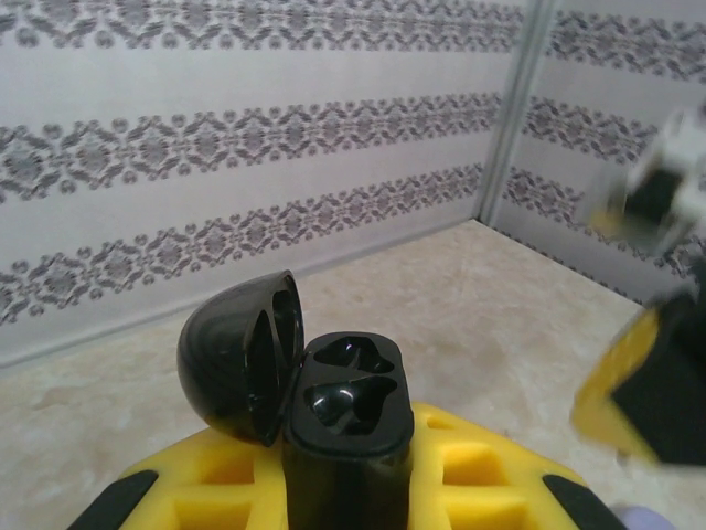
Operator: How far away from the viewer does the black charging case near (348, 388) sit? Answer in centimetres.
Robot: Its depth is about 7.7 centimetres.
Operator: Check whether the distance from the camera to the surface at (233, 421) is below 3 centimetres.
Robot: no
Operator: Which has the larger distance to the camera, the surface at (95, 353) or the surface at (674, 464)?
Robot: The surface at (95, 353) lies farther out.
